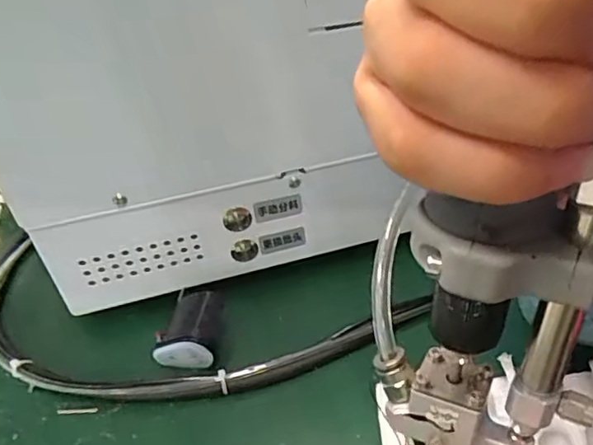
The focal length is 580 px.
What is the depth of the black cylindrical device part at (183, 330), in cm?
35.1
